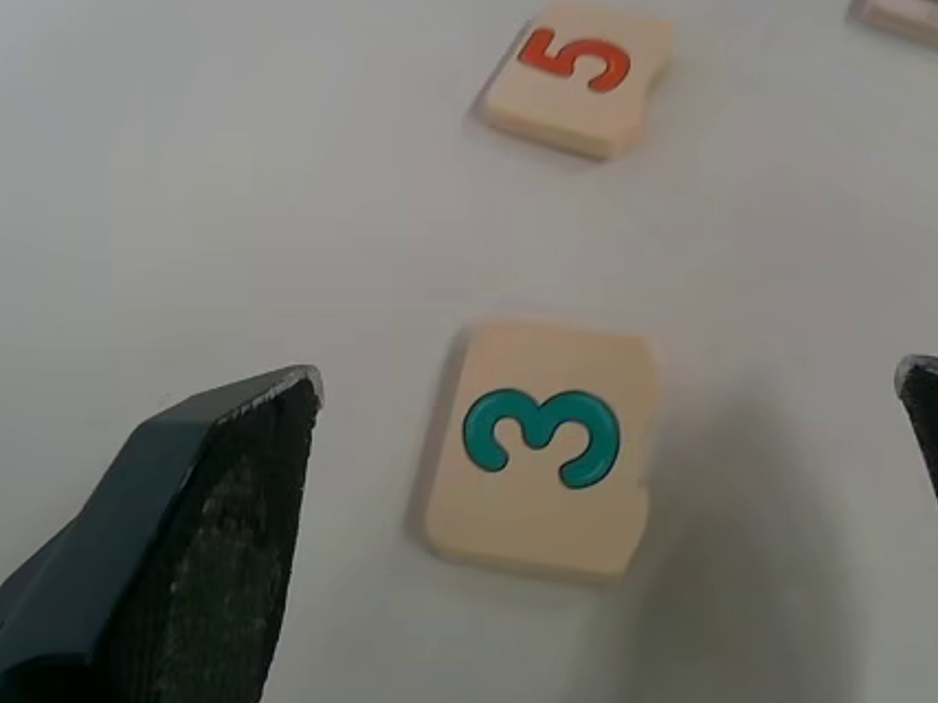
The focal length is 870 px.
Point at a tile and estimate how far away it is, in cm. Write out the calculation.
Position in the image: (539, 493)
Opposite edges: (436, 434), (644, 463)
Size in pixels = sqrt((644 - 436)**2 + (463 - 434)**2) = 210 px
True size ~ 2.8 cm
Distance from the camera = focal length * true size / size in pixels = 870 * 2.8 / 210 = 11.6 cm
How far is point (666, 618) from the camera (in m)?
0.104
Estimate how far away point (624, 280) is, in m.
0.133
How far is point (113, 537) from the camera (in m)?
0.062
